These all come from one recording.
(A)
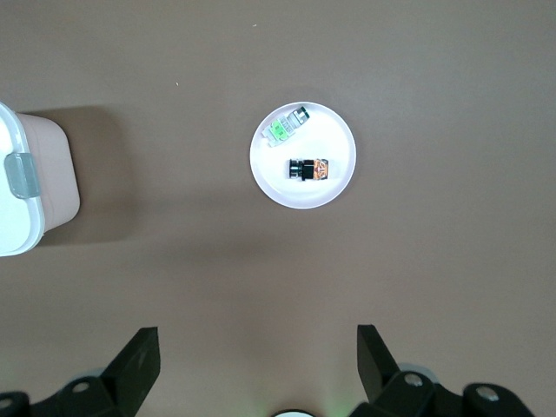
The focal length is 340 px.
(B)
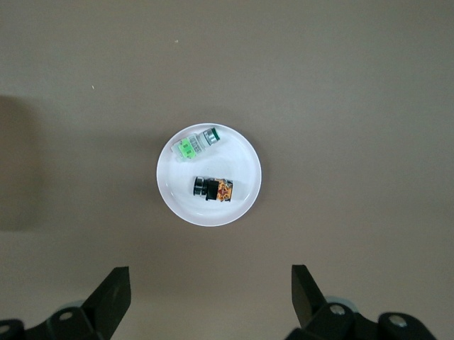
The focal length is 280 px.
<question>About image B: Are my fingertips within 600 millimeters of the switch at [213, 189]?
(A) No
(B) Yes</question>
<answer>B</answer>
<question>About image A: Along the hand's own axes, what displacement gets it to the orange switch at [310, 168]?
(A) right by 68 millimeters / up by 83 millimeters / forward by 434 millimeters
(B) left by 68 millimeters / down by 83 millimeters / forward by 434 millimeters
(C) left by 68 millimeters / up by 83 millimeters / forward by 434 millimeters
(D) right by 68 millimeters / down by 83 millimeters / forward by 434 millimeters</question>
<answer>A</answer>
